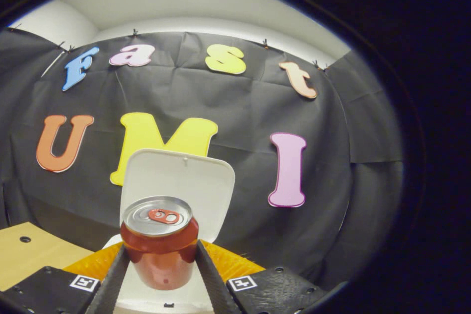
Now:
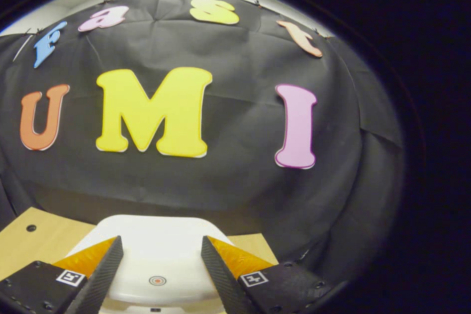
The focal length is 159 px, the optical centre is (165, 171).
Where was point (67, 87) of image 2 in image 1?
[92, 119]
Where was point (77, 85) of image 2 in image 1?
[102, 119]
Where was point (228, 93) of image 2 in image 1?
[230, 143]
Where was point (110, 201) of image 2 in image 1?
[114, 230]
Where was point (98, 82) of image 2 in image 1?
[121, 121]
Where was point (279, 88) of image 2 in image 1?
[273, 137]
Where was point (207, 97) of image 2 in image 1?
[212, 146]
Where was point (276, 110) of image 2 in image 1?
[269, 157]
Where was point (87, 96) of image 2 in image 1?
[109, 131]
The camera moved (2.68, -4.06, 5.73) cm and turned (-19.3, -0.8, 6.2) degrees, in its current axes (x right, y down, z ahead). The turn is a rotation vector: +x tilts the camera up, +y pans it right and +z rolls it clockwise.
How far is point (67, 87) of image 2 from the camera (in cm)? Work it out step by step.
Same point in image 1: (92, 119)
Lens distortion: too large to triangulate
Depth by eye ≈ 41.6 cm
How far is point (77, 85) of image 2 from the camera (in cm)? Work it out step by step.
Same point in image 1: (102, 119)
Lens distortion: too large to triangulate
Depth by eye ≈ 41.4 cm
